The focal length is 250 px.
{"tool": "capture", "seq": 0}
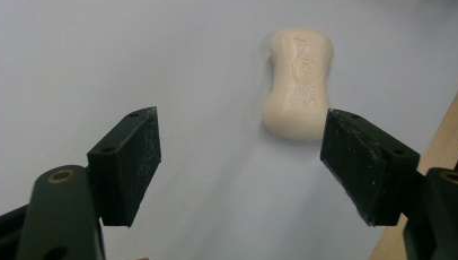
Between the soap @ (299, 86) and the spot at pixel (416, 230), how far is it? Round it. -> 12 cm
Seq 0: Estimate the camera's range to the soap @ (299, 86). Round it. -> 17 cm
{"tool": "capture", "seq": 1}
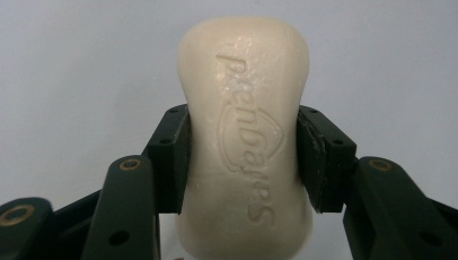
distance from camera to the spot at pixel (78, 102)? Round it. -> 15 cm
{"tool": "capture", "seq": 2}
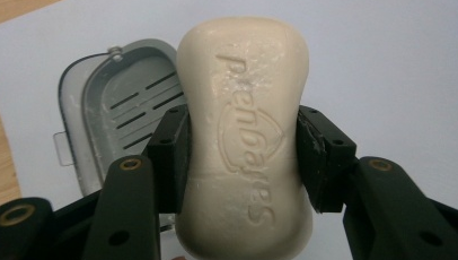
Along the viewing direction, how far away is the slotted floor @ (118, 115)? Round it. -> 17 cm
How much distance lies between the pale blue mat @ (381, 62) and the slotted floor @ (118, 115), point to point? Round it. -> 23 cm
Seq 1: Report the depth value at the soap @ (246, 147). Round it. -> 8 cm
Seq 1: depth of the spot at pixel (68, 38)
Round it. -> 15 cm
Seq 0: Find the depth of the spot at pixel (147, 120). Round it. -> 9 cm
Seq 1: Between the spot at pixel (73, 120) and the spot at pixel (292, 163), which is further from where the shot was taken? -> the spot at pixel (73, 120)
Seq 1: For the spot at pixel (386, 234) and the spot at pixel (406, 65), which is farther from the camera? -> the spot at pixel (406, 65)
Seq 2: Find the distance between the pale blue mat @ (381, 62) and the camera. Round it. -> 22 cm
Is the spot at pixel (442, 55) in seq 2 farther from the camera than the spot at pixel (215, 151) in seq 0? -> yes
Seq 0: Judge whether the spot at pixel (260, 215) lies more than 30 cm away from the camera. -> no
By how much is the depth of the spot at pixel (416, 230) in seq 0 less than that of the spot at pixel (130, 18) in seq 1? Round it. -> 9 cm
